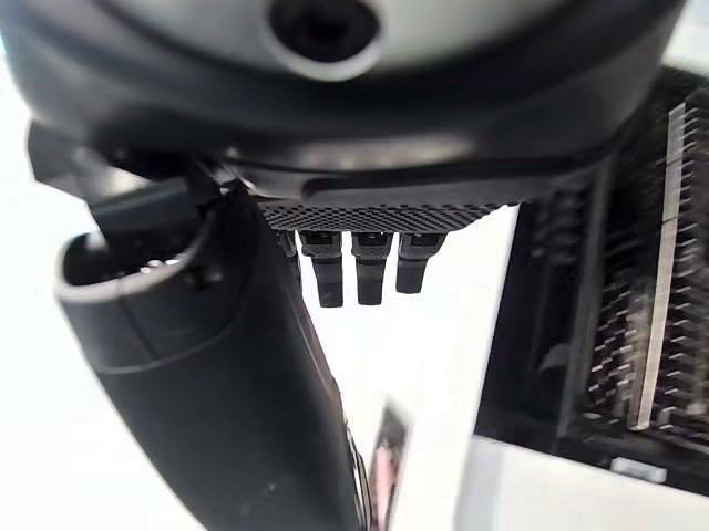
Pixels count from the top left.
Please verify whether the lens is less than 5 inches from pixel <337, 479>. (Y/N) Y
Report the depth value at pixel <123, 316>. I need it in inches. 1.9 inches
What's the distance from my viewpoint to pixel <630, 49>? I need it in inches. 1.7 inches
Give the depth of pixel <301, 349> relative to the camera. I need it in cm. 6.9 centimetres
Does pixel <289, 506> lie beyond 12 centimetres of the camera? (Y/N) N
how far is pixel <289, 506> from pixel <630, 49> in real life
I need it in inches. 3.9 inches
